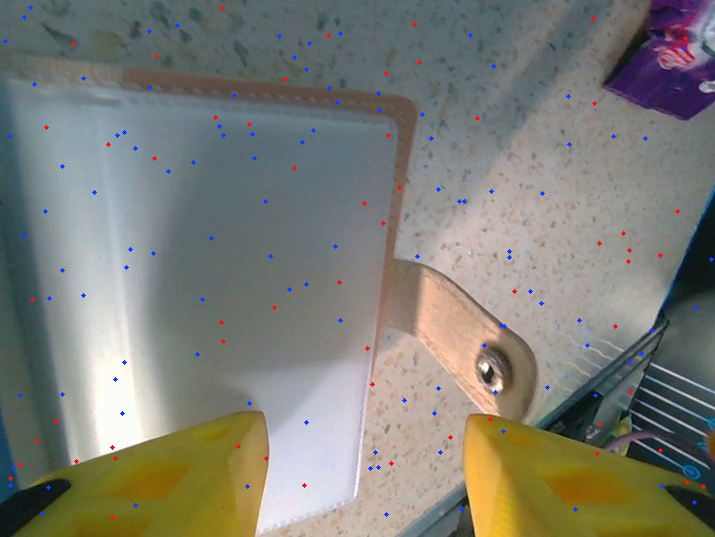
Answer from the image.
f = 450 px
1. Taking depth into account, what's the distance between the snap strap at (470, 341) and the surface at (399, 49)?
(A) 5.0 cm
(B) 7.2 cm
(B)
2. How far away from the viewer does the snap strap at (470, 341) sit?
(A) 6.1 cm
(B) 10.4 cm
(B)
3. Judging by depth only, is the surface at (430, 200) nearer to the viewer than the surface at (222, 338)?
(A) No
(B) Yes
(A)
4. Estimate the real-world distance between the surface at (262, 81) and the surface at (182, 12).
1.8 cm.
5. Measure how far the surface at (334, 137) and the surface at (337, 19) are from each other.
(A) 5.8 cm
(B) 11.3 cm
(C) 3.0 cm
(C)
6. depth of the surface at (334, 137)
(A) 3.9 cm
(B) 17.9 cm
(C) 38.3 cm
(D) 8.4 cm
(D)
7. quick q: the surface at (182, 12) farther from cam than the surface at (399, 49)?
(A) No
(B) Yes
(A)
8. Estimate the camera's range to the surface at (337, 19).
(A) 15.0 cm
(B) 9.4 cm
(B)
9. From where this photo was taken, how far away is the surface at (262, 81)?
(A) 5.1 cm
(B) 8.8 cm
(B)
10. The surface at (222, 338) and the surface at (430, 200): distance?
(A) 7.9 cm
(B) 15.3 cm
(A)
